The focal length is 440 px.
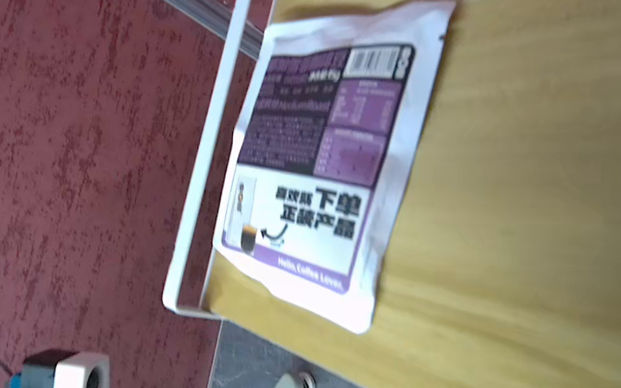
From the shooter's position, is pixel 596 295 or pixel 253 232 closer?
pixel 596 295

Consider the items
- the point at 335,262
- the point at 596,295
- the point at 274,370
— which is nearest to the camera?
the point at 596,295

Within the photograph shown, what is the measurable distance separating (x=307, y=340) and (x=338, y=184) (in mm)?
63

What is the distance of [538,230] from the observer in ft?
0.45

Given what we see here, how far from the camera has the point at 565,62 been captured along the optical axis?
0.15 metres

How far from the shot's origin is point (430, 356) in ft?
0.49

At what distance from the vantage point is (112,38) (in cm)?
64.8

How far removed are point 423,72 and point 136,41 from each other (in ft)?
2.05

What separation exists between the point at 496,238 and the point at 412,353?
44 mm

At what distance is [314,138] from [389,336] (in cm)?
8.1

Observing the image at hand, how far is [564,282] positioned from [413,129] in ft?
0.22

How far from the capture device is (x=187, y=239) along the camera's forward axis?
0.716 ft

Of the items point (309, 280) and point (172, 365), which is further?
point (172, 365)

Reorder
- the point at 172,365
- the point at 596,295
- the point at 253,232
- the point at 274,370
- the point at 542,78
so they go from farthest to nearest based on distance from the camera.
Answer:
1. the point at 172,365
2. the point at 274,370
3. the point at 253,232
4. the point at 542,78
5. the point at 596,295

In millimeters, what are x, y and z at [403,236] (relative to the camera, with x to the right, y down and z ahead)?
(33, 15, 167)

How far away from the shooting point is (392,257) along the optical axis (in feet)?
0.55

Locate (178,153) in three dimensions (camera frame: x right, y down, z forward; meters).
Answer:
(-0.232, -0.064, 0.736)

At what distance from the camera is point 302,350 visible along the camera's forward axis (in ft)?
0.60

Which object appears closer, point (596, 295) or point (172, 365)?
point (596, 295)

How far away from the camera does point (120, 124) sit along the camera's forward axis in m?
0.66

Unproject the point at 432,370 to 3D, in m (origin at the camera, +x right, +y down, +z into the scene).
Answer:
(0.039, 0.054, 0.146)

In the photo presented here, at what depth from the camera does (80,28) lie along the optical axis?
61.3cm

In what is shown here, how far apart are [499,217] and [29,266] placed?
618 mm
